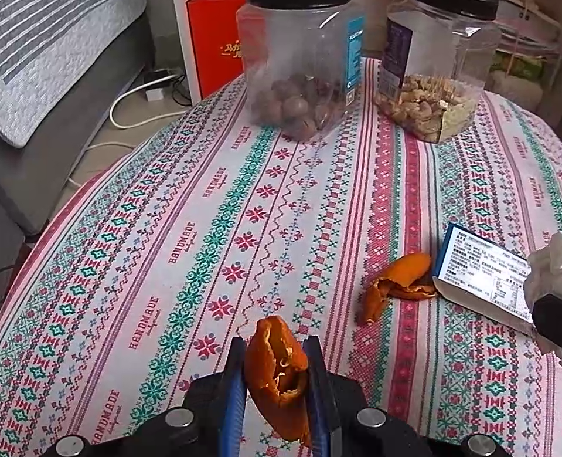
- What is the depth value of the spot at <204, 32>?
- 29.7 in.
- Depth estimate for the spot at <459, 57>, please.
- 10.9 in.
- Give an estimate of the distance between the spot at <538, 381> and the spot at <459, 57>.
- 10.9 in.
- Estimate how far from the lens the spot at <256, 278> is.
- 9.8 in.
